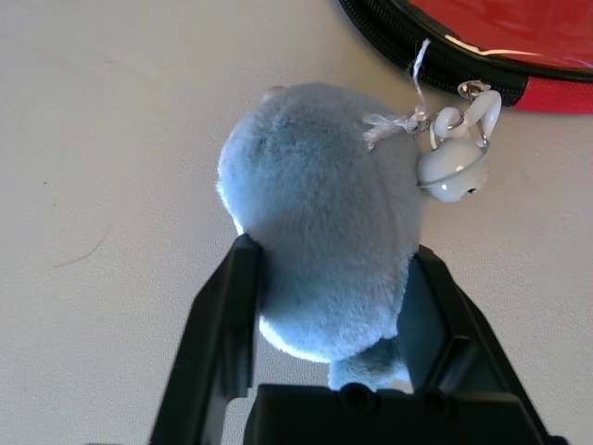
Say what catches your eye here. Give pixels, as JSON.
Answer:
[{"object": "grey plush charm", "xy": [320, 205]}]

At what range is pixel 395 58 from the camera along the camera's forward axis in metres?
0.156

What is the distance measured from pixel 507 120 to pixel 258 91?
4.33 inches

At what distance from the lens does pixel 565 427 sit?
14.9cm

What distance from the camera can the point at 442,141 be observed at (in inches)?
4.77

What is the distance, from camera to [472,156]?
0.390ft

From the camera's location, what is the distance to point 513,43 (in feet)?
0.489

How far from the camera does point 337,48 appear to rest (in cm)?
15.9

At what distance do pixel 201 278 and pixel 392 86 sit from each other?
0.115m

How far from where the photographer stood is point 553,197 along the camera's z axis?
0.513 feet

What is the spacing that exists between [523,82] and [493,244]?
0.223ft

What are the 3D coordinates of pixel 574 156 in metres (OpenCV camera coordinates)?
(0.119, -0.030, 0.156)

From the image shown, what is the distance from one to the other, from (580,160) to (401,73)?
0.085m

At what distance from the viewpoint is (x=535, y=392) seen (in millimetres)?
151

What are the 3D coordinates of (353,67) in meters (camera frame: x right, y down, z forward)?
(0.025, -0.068, 0.158)
